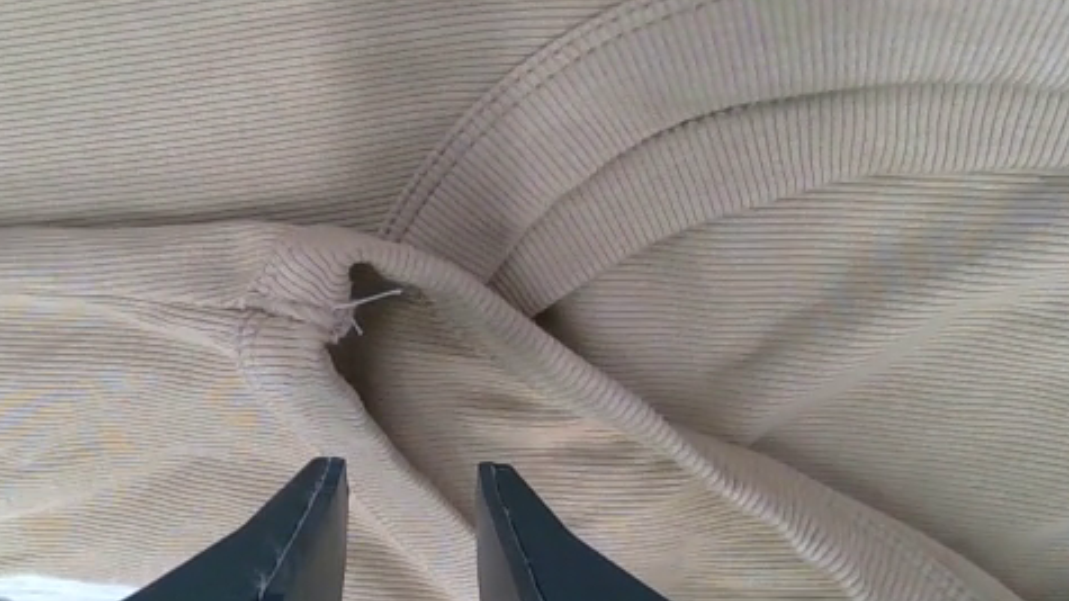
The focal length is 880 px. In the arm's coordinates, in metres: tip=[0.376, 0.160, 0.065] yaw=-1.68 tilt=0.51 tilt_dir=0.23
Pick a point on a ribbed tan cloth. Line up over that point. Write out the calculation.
Ribbed tan cloth: at (725, 151)
Where the gripper would land: (449, 367)
Error right in the picture ≈ 0.052 m
Error up in the picture ≈ 0.049 m
Picture right, in the arm's axes = (cos(yaw), sin(yaw)) = (cos(-1.68), sin(-1.68)) = (-0.109, -0.994)
Picture up, in the arm's axes = (-sin(yaw), cos(yaw)) = (0.994, -0.109)
Move = error right × picture right + error up × picture up = 0.052 × (-0.109, -0.994) + 0.049 × (0.994, -0.109) = (0.043, -0.057) m
New position = tip + move = (0.376, 0.160) + (0.043, -0.057) = (0.419, 0.103) m
Distance to move = √(0.043² + (-0.057)²) = 0.071 m
Lined up to begin with (within 0.02 m)? 0.071 ≥ 0.02, so no
